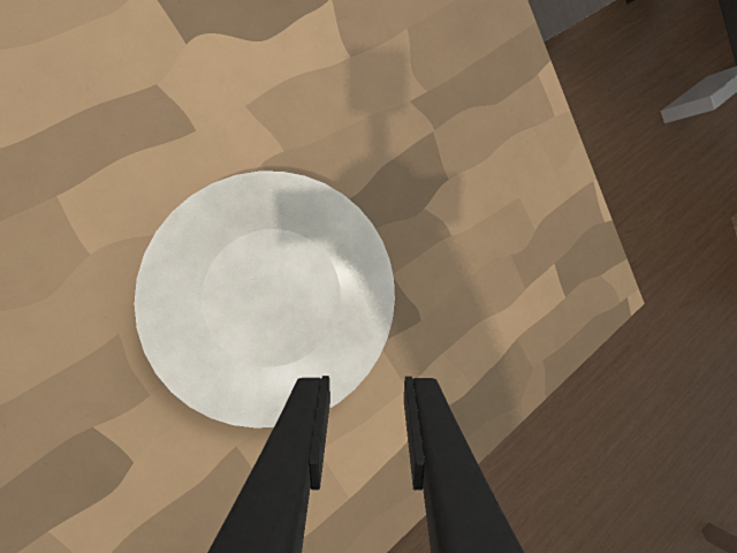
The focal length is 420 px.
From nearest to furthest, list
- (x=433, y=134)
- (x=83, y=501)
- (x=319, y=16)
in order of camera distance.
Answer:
(x=83, y=501) → (x=319, y=16) → (x=433, y=134)

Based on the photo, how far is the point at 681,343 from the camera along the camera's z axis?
202.7cm

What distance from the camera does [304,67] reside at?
0.340 meters

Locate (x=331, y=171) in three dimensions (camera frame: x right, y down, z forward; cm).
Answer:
(-3.2, -8.9, 35.3)

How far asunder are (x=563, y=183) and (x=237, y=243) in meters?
0.349

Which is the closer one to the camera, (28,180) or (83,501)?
(28,180)

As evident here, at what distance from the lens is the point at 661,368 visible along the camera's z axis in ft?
6.491

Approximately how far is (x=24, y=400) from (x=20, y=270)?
0.087 metres

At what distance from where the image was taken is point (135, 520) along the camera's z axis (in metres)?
0.309

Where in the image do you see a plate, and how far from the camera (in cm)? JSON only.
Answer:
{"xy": [263, 295], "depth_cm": 33.3}

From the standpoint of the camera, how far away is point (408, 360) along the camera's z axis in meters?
0.392

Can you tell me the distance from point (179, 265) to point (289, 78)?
171 mm

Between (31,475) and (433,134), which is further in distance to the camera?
(433,134)

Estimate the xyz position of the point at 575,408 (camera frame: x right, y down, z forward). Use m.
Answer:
(0.872, 0.556, 1.767)

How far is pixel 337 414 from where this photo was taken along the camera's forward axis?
1.205 feet

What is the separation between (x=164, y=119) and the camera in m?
0.302

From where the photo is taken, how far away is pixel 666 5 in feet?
6.097

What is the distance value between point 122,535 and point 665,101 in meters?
2.399
